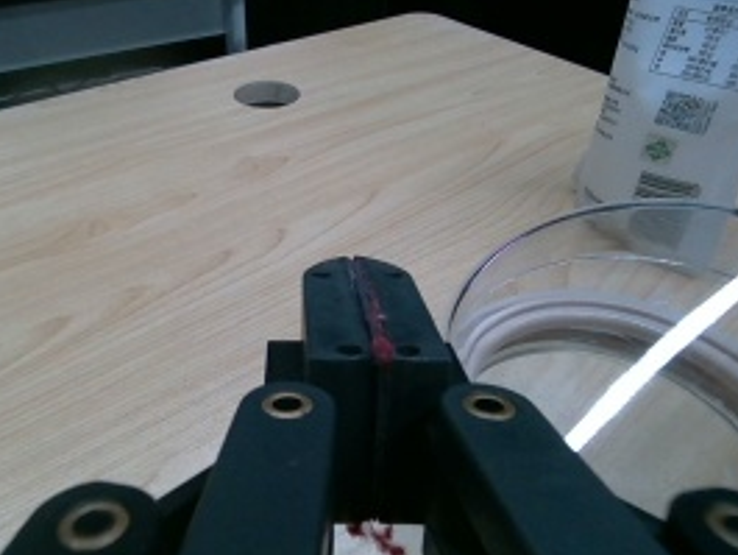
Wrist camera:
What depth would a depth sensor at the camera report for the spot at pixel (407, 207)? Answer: Looks like 34.4 cm.
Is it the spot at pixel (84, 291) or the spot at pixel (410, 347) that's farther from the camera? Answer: The farther one is the spot at pixel (84, 291).
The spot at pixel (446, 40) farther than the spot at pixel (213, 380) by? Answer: The gap is 32.1 cm.
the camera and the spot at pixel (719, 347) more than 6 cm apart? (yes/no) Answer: Yes.
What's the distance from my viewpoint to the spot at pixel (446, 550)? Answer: I'd say 7.4 cm.
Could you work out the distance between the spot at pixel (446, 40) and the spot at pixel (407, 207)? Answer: It's about 28.0 cm.
